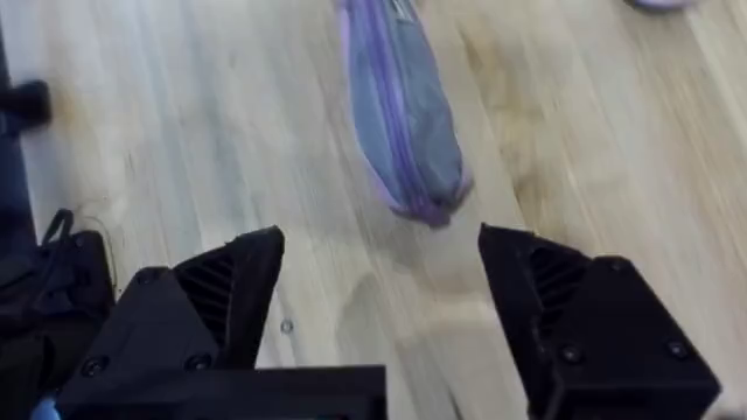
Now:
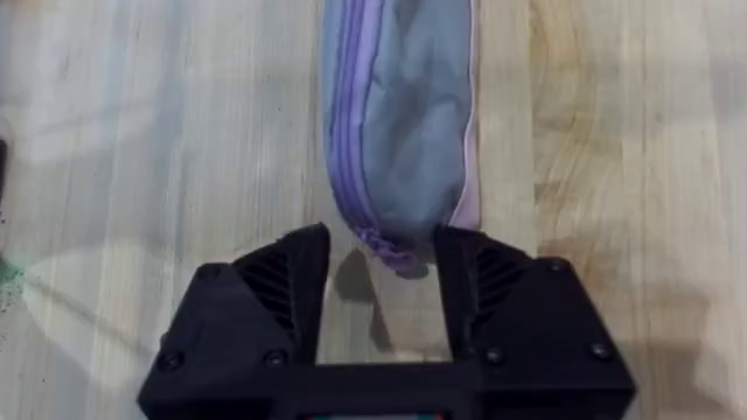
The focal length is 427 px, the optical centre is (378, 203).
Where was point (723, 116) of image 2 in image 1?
[591, 73]
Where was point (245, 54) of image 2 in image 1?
[273, 115]
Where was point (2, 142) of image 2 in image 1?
[98, 235]
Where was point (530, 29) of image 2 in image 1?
[463, 50]
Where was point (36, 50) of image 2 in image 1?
[99, 157]
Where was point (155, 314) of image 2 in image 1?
[270, 314]
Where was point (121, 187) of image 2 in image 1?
[211, 236]
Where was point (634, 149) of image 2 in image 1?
[548, 107]
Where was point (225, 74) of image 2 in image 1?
[263, 133]
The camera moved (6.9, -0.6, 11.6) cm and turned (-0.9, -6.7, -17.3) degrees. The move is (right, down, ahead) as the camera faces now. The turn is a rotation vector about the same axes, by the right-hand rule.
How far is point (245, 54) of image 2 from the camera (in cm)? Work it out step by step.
In image 1: (273, 115)
Lens distortion: small
Corrected for the turn = (273, 115) rotated by (0.9, 6.7, 17.3) degrees = (355, 90)
Shift in x = 355 − 245 = 110 px
Pixels from centre = 355 − 378 = -23 px
Depth = (focal length × move right − pixels from centre × move ahead) / shift = (427 × 6.9 − (-23) × 11.6) / 110 = (2946.3 − (-266.8)) / 110 = 3213.1 / 110 = 29.2 cm
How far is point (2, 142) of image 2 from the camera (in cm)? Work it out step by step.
In image 1: (98, 235)
Lens distortion: small
Corrected for the turn = (98, 235) rotated by (0.9, 6.7, 17.3) degrees = (168, 154)
Shift in x = 168 − 2 = 166 px
Pixels from centre = 168 − 378 = -210 px
Depth = (focal length × move right − pixels from centre × move ahead) / shift = (427 × 6.9 − (-210) × 11.6) / 166 = (2946.3 − (-2436)) / 166 = 5382.3 / 166 = 32.4 cm
